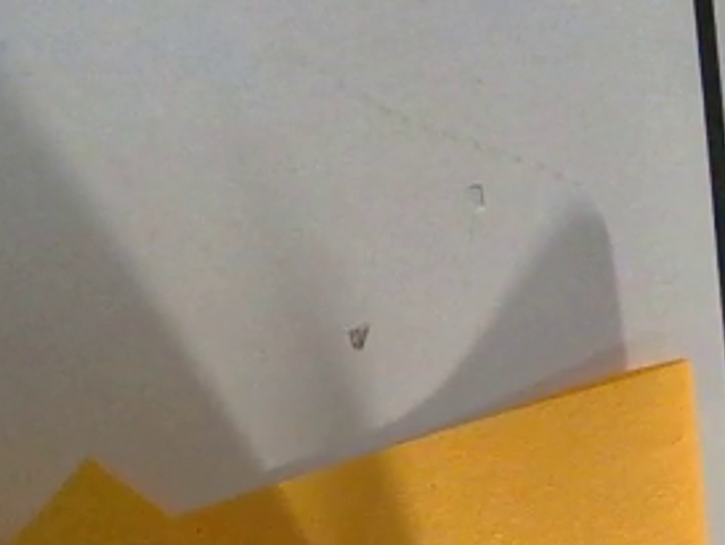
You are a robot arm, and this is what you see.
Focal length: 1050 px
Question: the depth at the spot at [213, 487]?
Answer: around 0.080 metres

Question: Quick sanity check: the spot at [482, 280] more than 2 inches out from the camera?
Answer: yes

